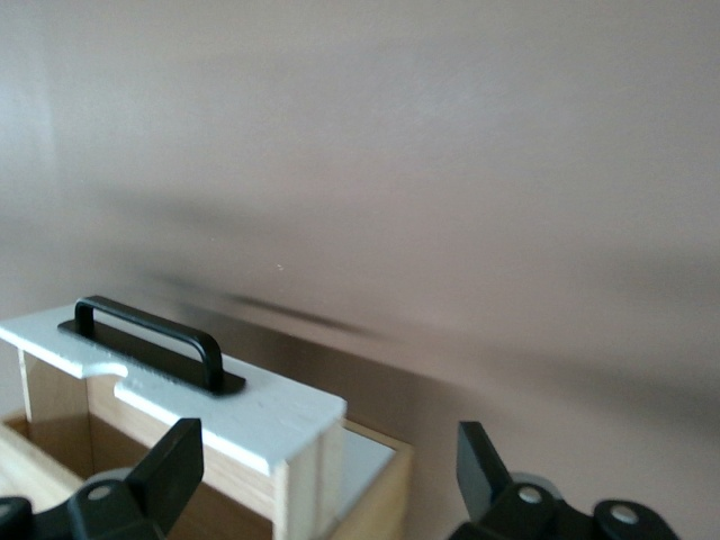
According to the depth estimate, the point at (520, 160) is 31.3 cm from the camera.
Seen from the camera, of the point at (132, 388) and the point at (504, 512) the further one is the point at (132, 388).
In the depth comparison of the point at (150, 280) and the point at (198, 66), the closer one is the point at (198, 66).
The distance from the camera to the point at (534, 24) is 29.1 cm.
